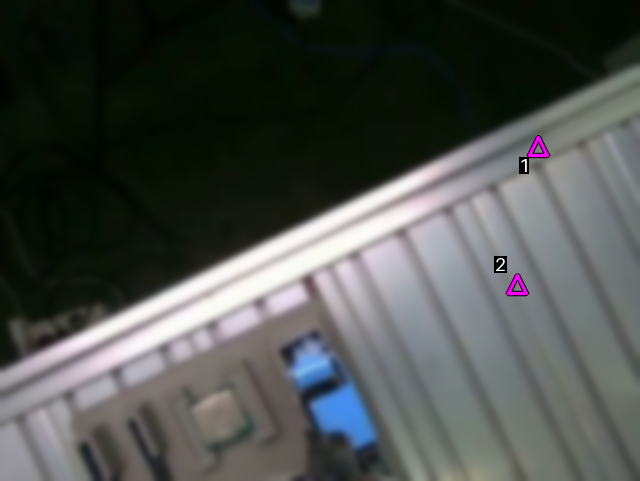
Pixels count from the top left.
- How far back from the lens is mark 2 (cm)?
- The depth is 37.6 cm.
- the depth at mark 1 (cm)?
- 38.5 cm or so.
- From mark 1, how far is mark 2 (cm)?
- Best guess: 10.9 cm.
